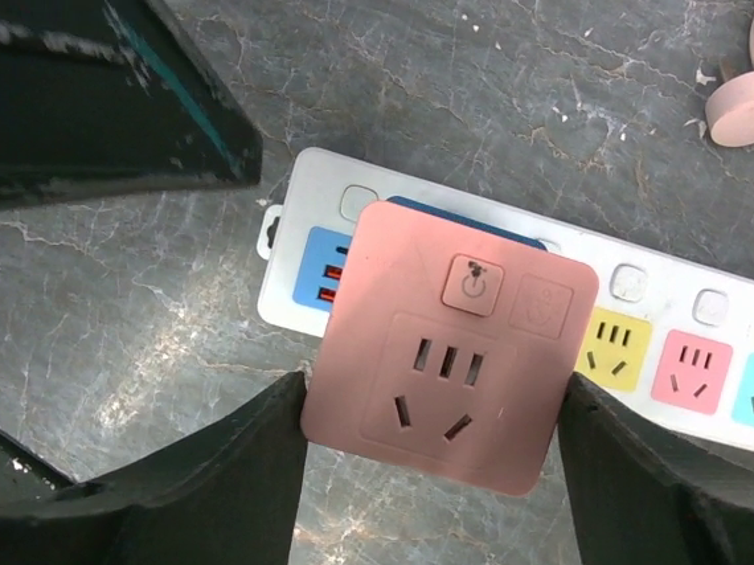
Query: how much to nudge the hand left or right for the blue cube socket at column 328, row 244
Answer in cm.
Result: 4.6 centimetres to the left
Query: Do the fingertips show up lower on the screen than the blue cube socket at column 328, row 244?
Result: yes
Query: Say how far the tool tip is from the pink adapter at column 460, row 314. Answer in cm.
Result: 2.5 centimetres
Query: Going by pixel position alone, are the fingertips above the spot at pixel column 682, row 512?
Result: yes
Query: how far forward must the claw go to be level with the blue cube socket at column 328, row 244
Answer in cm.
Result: 9.8 centimetres
